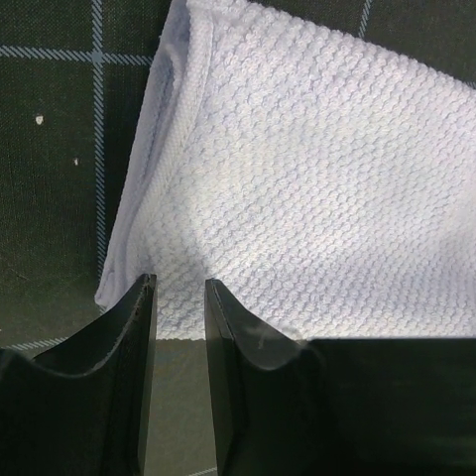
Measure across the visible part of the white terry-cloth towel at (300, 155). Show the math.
Actual size ≈ 12.7 cm
Edges: (300, 20), (300, 336)
Apparent size = 336 − 20 = 316 px
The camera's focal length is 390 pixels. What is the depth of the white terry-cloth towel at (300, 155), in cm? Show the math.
Depth = focal length × actual size ÷ apparent size = 390 × 12.7 ÷ 316 = 15.7 cm
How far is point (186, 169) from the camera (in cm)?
13.9
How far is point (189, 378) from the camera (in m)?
0.19
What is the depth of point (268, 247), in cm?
16.1
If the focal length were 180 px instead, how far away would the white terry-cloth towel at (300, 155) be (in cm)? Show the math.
Depth = focal length × actual size ÷ apparent size = 180 × 12.7 ÷ 316 = 7.2 cm
